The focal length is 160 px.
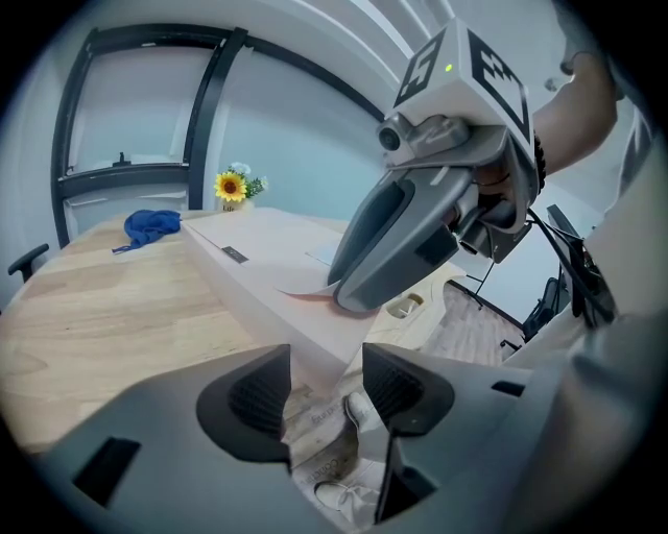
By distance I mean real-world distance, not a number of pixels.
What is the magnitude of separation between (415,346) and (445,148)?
0.673 ft

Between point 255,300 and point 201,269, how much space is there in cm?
12.7

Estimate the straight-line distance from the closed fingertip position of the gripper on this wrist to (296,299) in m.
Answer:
0.04

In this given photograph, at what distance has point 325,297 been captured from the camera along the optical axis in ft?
0.38

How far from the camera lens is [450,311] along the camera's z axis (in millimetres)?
1924

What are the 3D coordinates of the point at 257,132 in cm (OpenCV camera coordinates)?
(-43.5, -80.1, 71.1)

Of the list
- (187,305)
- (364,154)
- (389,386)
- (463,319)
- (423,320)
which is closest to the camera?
(389,386)

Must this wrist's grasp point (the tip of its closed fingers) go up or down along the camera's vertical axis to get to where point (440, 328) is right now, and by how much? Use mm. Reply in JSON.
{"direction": "down", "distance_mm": 651}

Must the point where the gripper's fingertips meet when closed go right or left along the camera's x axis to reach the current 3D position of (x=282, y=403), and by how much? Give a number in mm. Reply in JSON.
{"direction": "left", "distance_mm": 37}

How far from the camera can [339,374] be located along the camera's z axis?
0.09 meters

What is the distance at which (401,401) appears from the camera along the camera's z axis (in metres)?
0.06

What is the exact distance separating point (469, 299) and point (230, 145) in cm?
390.4

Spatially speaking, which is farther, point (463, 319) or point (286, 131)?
point (463, 319)

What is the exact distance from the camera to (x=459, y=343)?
135.3cm

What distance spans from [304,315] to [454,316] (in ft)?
8.35

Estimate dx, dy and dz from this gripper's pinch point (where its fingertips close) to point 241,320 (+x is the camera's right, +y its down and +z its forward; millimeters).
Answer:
(-94, -2, 26)

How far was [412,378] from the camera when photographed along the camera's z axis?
53 mm

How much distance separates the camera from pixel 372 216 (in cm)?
11.8

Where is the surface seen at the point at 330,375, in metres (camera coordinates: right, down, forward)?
(0.000, 0.071, 0.091)

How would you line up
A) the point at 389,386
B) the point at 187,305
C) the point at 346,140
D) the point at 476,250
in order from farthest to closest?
1. the point at 346,140
2. the point at 187,305
3. the point at 476,250
4. the point at 389,386

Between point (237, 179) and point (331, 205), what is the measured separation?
101.4cm

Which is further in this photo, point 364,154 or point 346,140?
point 364,154

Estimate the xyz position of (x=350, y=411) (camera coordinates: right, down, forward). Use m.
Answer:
(0.099, 0.733, 0.630)

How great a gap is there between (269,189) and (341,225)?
23.09 inches

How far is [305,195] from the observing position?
1.12 meters

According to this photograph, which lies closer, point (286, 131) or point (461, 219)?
point (461, 219)

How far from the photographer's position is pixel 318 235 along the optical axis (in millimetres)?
213
